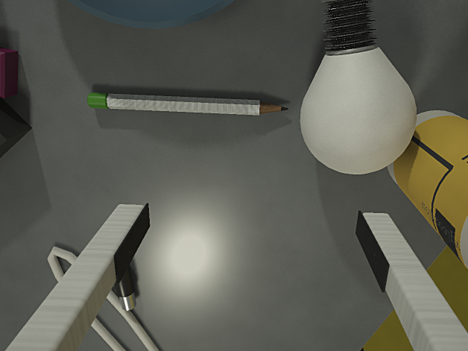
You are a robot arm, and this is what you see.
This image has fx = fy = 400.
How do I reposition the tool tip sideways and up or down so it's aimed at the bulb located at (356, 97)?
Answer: 4.6 centimeters right, 3.7 centimeters up
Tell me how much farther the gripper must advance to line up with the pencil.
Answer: ~9.4 centimeters
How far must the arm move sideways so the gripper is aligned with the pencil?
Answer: 4.3 centimeters left
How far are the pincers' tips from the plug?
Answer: ~16.2 centimeters
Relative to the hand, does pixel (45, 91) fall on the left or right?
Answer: Left
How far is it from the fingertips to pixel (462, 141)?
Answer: ~10.7 centimeters
